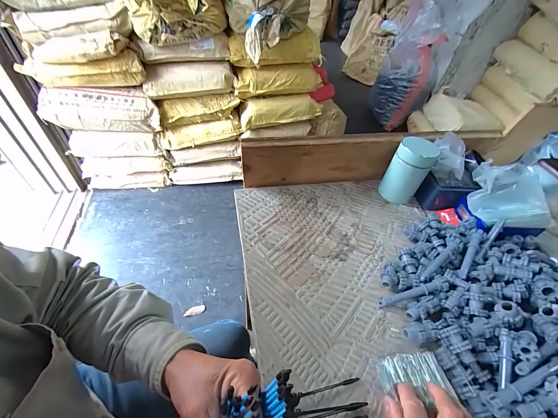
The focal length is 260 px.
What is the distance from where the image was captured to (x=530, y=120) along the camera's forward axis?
50.6cm

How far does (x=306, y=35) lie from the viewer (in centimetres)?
121.6

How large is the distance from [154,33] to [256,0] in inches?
16.13

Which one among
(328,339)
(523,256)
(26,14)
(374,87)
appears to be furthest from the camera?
(374,87)

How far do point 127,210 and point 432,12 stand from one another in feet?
7.535

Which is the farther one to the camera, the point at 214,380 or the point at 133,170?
the point at 133,170

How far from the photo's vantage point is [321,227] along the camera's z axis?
1.475 ft

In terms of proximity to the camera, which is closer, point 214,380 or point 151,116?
point 214,380

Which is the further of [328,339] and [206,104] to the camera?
[206,104]

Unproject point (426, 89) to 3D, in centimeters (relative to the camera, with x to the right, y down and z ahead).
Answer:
(109.2, -88.5, 195.0)

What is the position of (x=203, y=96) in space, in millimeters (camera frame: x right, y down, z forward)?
(-358, -530, 1241)

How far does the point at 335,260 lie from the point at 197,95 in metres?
1.123

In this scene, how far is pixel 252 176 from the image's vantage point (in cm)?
48.2

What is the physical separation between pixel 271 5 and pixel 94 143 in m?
1.004

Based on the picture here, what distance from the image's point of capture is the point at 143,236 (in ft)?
4.194

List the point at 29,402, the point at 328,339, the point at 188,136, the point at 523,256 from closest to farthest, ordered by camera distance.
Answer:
the point at 29,402, the point at 328,339, the point at 523,256, the point at 188,136

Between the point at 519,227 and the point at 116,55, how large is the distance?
1323 mm

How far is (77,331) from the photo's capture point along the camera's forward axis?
27.8cm

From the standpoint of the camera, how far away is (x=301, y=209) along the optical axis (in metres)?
0.476

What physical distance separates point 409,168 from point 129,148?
1.317 m

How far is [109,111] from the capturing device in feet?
3.775

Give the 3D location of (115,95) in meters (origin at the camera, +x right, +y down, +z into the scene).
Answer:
(-0.702, -0.487, 1.131)

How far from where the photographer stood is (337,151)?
0.477 metres
